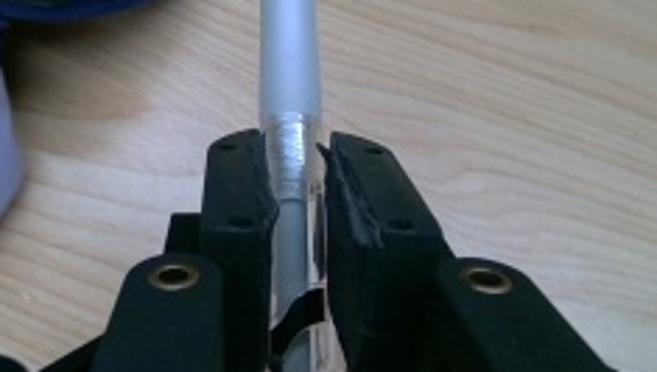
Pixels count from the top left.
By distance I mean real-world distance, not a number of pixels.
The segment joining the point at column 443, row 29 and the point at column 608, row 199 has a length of 3 in.
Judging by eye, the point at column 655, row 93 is 9 in from the camera.
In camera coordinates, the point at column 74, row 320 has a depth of 6 in.
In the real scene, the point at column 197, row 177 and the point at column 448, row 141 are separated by 3 in, point to point.
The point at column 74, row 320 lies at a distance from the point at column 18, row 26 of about 4 in.
